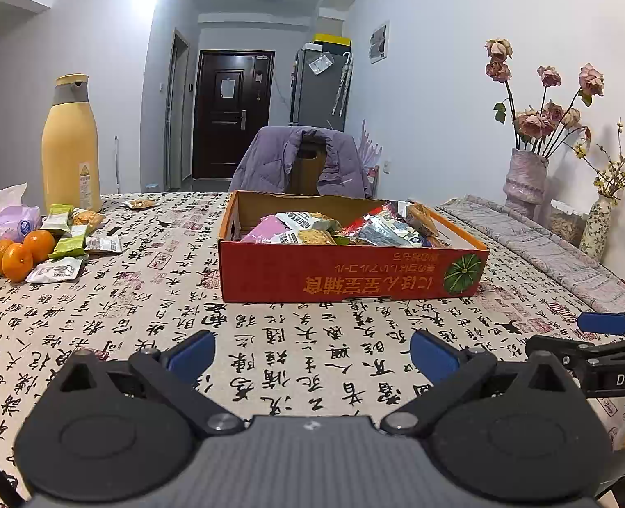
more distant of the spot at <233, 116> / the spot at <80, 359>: spot at <233, 116>
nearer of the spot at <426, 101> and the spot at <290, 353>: spot at <290, 353>
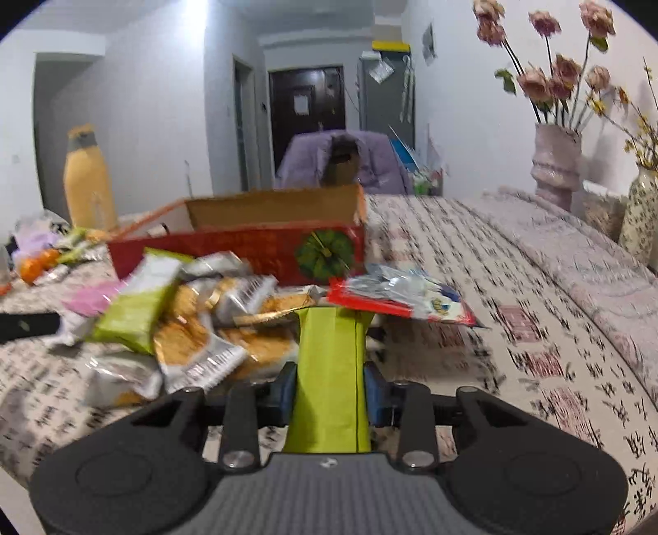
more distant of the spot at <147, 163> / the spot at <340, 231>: spot at <147, 163>
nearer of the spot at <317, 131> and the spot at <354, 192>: spot at <354, 192>
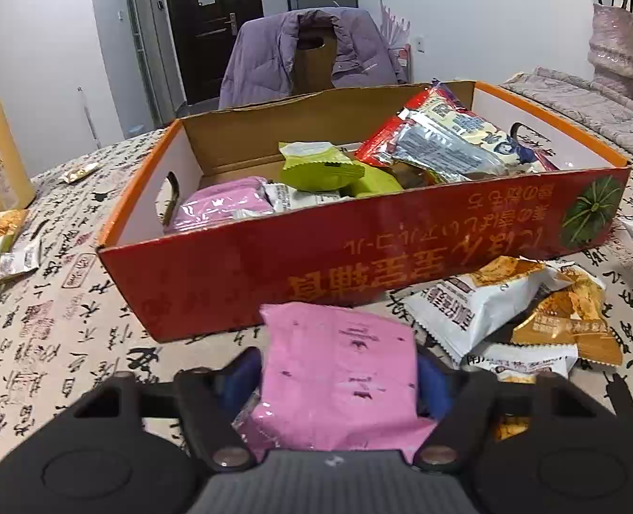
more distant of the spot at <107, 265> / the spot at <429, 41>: spot at <429, 41>
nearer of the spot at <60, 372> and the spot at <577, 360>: spot at <577, 360>
